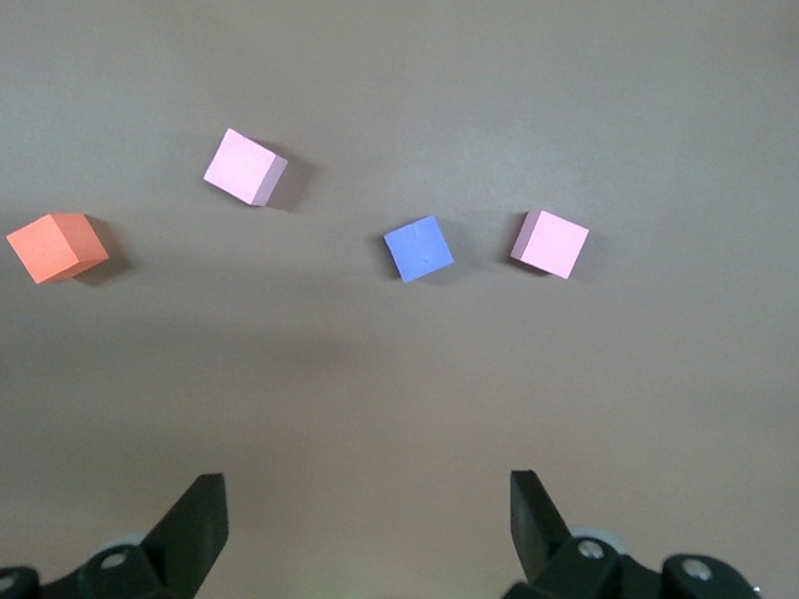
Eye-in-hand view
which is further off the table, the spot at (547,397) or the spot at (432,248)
the spot at (432,248)
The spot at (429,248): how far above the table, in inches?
2.4 in
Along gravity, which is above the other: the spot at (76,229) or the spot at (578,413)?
the spot at (76,229)
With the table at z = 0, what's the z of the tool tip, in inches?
17.7 in
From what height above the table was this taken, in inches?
23.7 in
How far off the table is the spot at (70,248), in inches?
2.4 in
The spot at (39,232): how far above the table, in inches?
2.4 in
